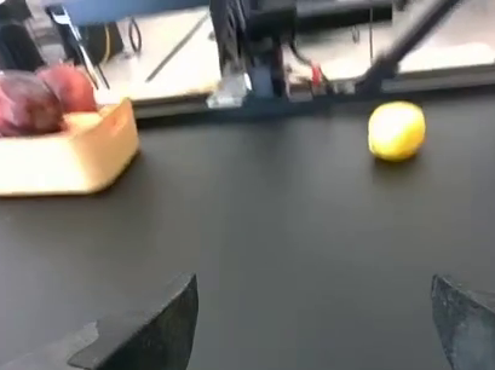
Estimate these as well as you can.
The yellow lemon and the yellow basket seen at (72, 162) differ in distance from the gripper's fingertips, and the farther object is the yellow basket.
For it to be horizontally centred in the picture, the red fruit seen at (23, 107) would have to travel to the right.
